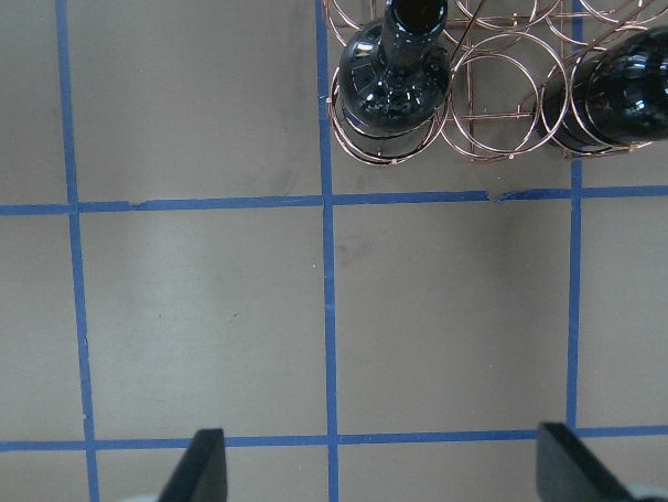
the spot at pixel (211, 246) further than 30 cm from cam yes
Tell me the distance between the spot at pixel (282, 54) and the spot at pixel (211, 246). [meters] Around 0.193 m.
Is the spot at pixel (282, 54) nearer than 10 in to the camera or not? no
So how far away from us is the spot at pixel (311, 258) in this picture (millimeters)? Depth: 494 mm.
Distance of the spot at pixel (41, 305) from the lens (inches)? Approximately 19.9 in.
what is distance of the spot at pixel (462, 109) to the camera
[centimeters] I'd estimate 47.3 cm.
